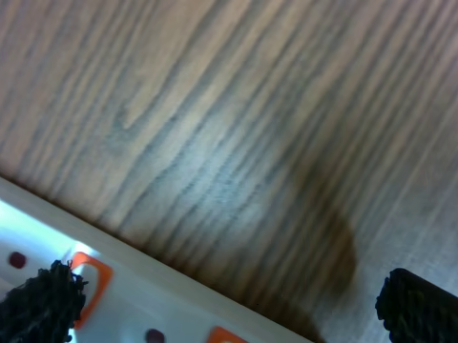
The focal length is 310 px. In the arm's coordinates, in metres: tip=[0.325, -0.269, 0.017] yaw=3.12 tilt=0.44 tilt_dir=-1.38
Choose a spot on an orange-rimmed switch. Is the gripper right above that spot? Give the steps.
Orange-rimmed switch: pixel (84, 260)
Going straight down, the gripper lands at: (244, 259)
Offset right in the image: about -0.054 m
Offset up in the image: about 0.003 m
Image right, in the arm's axes = (cos(yaw), sin(yaw)) = (cos(3.12), sin(3.12)) = (-1.000, 0.022)
Image up, in the arm's axes = (-sin(yaw), cos(yaw)) = (-0.022, -1.000)
Move = offset right * image right + offset up * image up = -0.054 * (-1.000, 0.022) + 0.003 * (-0.022, -1.000) = (0.054, -0.004) m
Goal = tip + move = (0.325, -0.269) + (0.054, -0.004) = (0.379, -0.273) m
Distance to move = sqrt(0.054^2 + (-0.004)^2) = 0.054 m
Lined up (within 0.02 m)? 0.054 >= 0.02, so no
